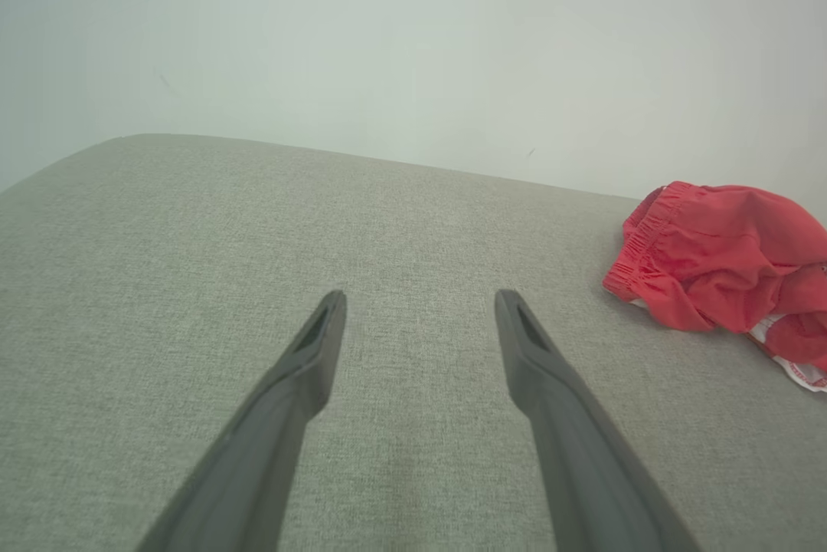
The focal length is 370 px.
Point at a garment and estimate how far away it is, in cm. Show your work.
Pixel: (730, 263)
Endpoints: (732, 331), (790, 200)
Span in the image = sqrt((790 - 732)**2 + (331 - 200)**2) = 143 px
Physical span ~ 9.2 cm
Distance = focal length * physical span / span in the image = 370 * 9.2 / 143 = 23.8 cm
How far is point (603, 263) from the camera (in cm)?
31.8
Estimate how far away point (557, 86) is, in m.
0.571
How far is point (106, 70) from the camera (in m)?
0.529
